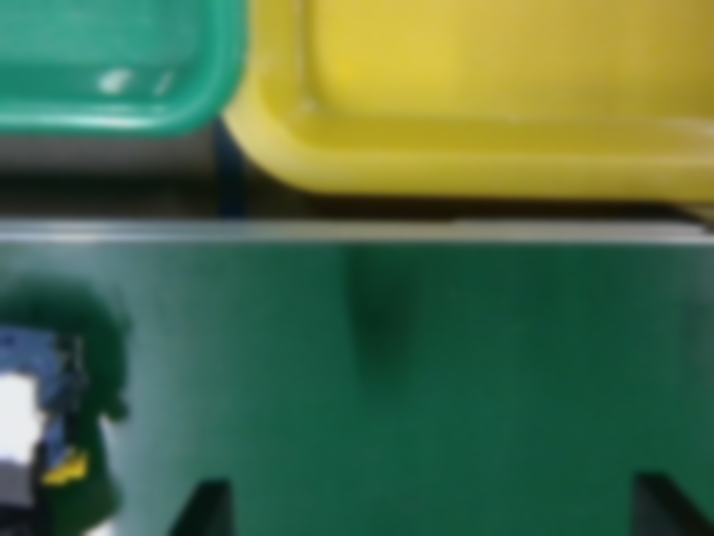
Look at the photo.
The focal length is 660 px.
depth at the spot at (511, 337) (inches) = 7
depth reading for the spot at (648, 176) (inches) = 8
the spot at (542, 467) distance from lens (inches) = 8
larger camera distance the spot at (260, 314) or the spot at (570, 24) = spot at (570, 24)
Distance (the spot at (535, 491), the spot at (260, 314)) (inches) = 4
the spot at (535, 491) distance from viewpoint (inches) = 8
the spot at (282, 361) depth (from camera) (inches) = 7
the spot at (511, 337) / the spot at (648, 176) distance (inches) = 3
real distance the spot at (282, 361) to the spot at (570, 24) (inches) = 6
